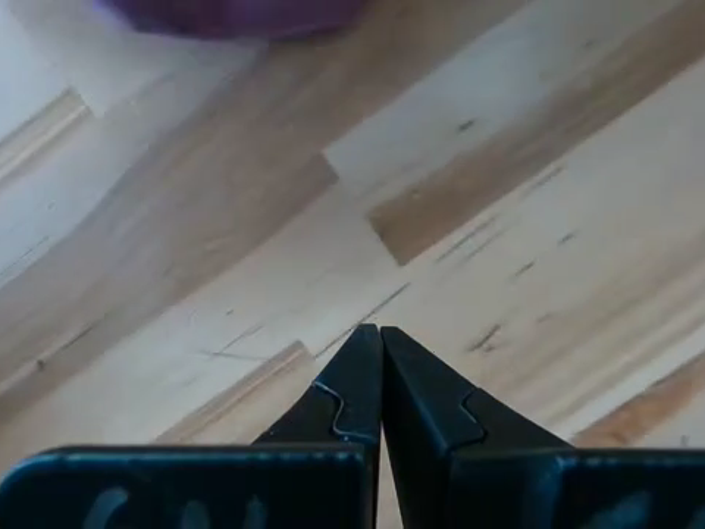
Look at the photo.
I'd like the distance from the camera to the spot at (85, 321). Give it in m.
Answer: 0.147 metres.
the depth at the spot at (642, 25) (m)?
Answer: 0.143 metres.
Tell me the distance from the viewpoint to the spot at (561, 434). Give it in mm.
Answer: 171 millimetres.
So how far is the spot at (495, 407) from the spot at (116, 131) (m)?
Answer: 0.127 metres.
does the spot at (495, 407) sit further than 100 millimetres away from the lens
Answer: Nope.
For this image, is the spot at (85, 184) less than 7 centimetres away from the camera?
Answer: Nope.
